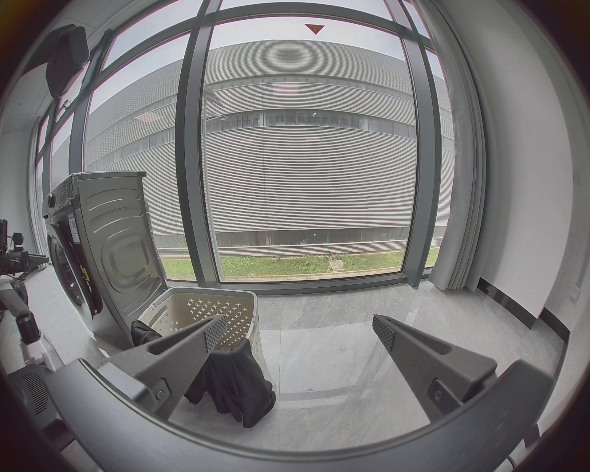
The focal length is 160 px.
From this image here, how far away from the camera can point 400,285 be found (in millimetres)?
1045

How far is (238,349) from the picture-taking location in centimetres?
30.0

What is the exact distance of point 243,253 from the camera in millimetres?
1010

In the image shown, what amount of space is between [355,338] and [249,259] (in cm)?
77.8

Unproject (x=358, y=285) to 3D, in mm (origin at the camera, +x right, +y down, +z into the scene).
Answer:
(447, 343, 1048)

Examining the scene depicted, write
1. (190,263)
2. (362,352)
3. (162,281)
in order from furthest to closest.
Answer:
1. (190,263)
2. (162,281)
3. (362,352)

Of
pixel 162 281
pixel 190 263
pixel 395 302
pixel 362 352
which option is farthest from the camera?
pixel 190 263

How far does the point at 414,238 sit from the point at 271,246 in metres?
1.012

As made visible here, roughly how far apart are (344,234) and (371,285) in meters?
0.430

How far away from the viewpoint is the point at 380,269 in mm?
1118

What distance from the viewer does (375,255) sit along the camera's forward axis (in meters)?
1.078

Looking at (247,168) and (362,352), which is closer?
(362,352)

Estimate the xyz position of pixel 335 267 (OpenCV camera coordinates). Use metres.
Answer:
(0.284, 0.217, 1.084)

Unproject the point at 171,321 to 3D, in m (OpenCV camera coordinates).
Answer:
(-0.471, 0.324, 0.466)

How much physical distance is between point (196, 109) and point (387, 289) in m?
1.705

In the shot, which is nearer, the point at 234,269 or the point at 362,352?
the point at 362,352

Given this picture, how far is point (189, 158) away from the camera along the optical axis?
707 millimetres

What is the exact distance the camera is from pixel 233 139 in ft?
2.596

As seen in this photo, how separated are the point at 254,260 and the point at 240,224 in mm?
254

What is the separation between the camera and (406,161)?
2.889ft

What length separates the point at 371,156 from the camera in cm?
86.7

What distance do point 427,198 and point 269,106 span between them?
3.693 feet

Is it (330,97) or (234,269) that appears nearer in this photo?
(330,97)
